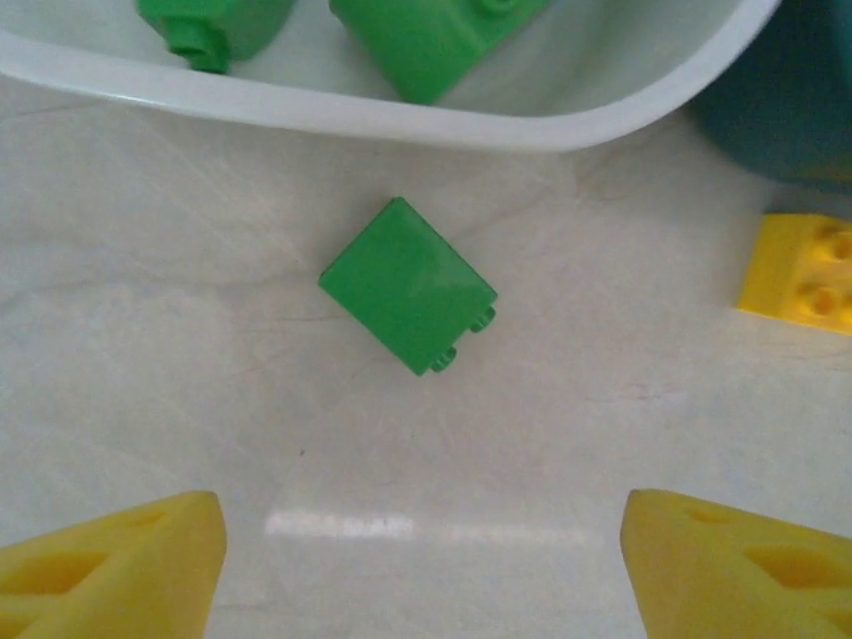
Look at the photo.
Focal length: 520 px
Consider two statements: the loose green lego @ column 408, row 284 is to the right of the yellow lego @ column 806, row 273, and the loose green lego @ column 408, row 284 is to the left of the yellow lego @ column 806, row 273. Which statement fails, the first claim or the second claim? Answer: the first claim
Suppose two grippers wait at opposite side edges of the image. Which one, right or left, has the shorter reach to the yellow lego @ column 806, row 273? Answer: right
